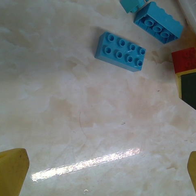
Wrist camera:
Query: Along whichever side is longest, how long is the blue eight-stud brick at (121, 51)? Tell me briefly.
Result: It comes to about 2.6 inches.
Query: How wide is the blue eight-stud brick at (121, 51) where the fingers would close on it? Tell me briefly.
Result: About 1.4 inches.
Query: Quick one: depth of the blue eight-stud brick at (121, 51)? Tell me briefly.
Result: 8.2 inches or so.
